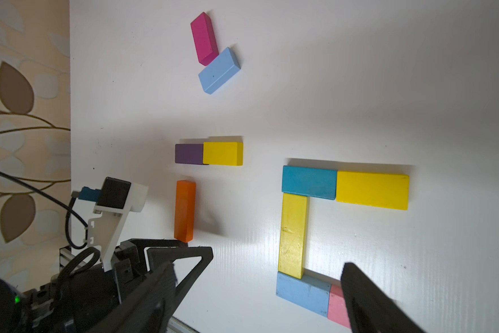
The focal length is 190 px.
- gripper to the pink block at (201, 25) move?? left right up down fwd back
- The move is 8.2 cm left, 13.7 cm up and 27.1 cm forward.
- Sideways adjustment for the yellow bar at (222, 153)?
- It's 4.7 cm left.
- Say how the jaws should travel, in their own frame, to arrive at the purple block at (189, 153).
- In the end effector's own frame, reaching the purple block at (189, 153) takes a move of 10.2 cm left, 2.3 cm down and 20.8 cm forward.
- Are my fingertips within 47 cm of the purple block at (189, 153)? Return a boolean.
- True
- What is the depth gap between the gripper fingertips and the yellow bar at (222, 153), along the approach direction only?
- 18.1 cm more.
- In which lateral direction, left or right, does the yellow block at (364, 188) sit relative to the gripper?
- Right, that's it.
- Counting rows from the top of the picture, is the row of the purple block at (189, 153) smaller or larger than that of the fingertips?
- The row number is smaller for the purple block at (189, 153).
